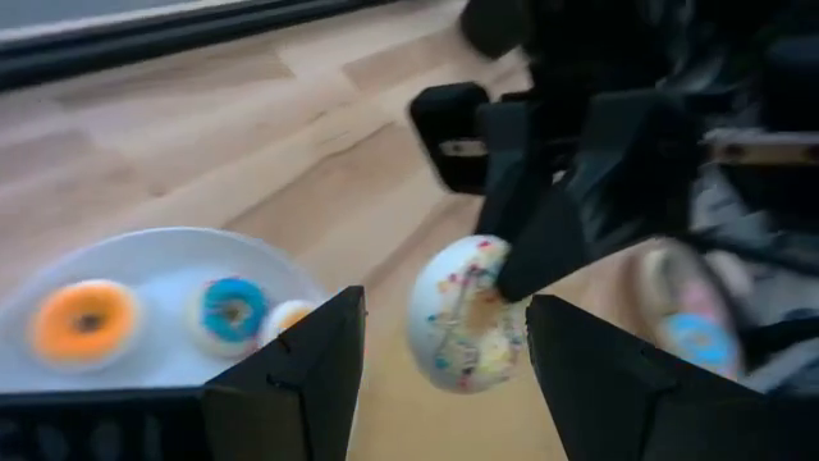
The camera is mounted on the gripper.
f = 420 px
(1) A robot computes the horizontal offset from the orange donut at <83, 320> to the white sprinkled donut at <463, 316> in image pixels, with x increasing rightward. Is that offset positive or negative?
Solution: positive
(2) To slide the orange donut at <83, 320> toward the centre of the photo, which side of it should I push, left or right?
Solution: left
